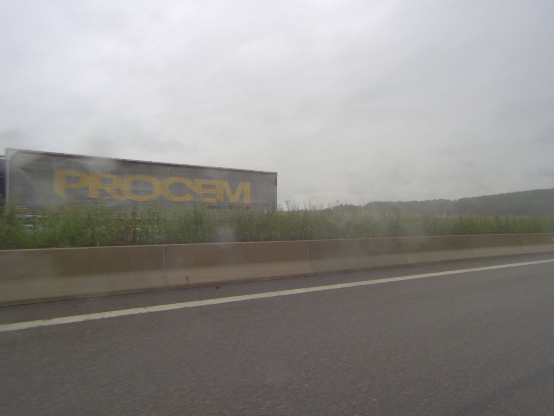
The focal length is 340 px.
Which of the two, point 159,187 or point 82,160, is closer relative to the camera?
point 82,160

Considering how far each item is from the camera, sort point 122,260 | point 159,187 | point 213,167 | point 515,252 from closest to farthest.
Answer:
point 122,260
point 515,252
point 159,187
point 213,167

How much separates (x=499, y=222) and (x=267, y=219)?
11.1 m

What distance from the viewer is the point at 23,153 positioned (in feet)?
47.8

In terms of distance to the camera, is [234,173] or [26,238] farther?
[234,173]

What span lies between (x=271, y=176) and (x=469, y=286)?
49.3 feet

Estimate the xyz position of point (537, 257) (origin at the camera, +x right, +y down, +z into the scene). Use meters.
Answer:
(9.06, 1.65, 12.29)

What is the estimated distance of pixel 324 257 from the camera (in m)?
8.67

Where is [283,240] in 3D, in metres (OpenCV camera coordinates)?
(0.14, 0.74, 8.13)

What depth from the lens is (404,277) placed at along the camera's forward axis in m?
7.94

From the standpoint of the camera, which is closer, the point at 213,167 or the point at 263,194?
the point at 213,167

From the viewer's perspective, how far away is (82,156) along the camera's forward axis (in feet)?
50.9

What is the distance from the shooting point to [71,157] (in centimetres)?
1523

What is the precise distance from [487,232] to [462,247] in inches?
79.7

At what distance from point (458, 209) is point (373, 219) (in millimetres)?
4769

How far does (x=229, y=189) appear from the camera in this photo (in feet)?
64.5

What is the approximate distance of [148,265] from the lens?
6333 mm

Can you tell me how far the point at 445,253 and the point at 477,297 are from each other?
5087 millimetres

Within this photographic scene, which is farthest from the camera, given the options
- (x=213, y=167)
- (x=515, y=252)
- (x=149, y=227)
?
(x=213, y=167)

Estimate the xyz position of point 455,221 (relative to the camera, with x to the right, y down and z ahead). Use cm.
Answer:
(693, 49, 1357)

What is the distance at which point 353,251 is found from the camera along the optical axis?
30.3ft

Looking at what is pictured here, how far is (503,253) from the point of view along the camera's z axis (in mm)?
13000

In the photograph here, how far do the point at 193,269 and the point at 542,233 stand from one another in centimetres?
1559
